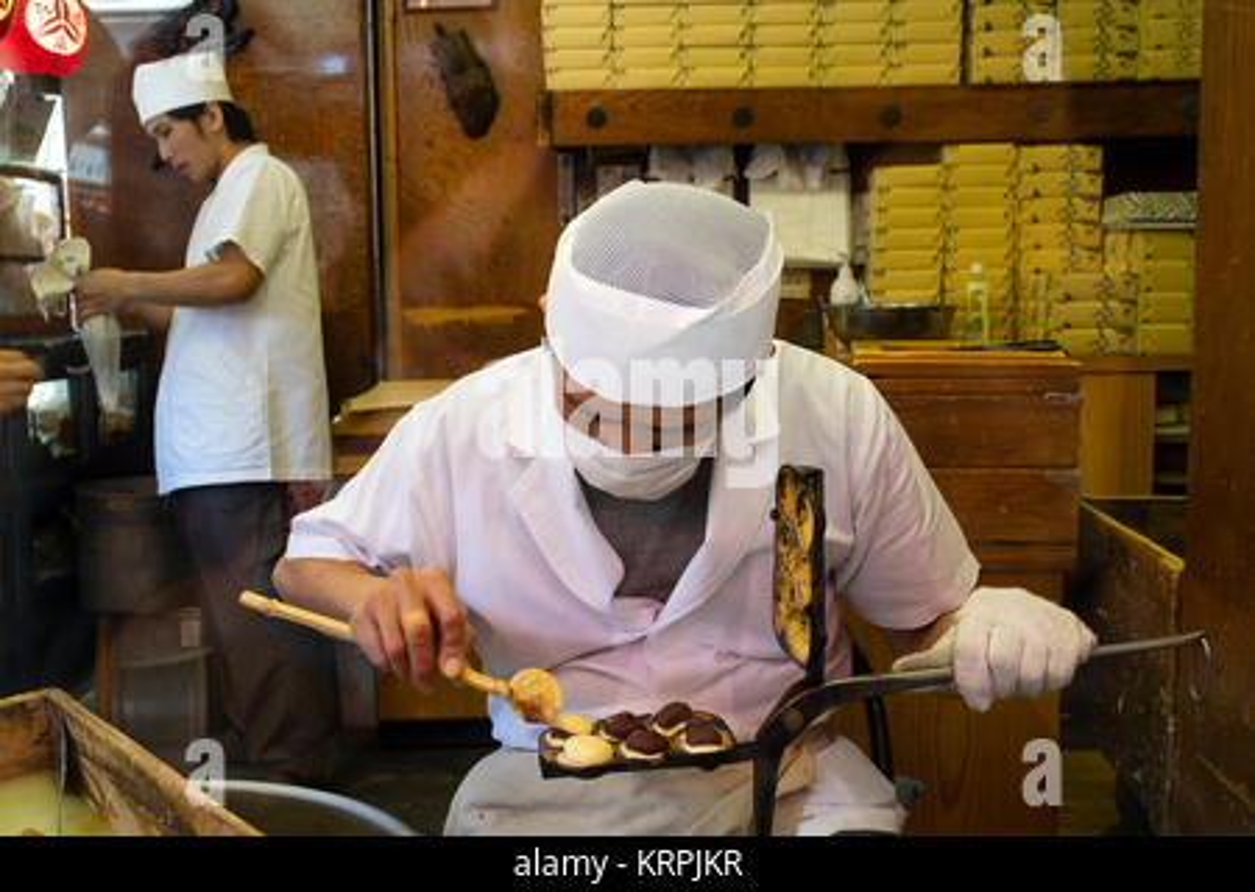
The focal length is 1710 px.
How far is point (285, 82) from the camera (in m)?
1.902
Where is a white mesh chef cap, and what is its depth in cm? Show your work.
Position in the image: (665, 294)
Edges: (550, 338), (782, 252)
Apparent size = sqrt((782 - 550)^2 + (338 - 252)^2) = 247 px
Actual size ≈ 23.0 cm
Depth = focal length * actual size / apparent size = 1710 * 23.0 / 247 = 159.2 cm
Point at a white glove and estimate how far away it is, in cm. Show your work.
Position in the image: (1008, 648)
Edges: (893, 664), (1094, 636)
Apparent size = sqrt((1094 - 893)^2 + (664 - 636)^2) = 203 px
Actual size ≈ 18.9 cm
Depth = focal length * actual size / apparent size = 1710 * 18.9 / 203 = 159.2 cm
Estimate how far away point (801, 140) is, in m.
2.027
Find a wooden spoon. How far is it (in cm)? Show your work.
Position in the image: (514, 692)
Edges: (241, 595), (561, 706)
Apparent size = sqrt((561 - 241)^2 + (706 - 595)^2) = 339 px
Actual size ≈ 31.5 cm
Depth = focal length * actual size / apparent size = 1710 * 31.5 / 339 = 158.9 cm
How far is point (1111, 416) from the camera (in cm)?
209.5
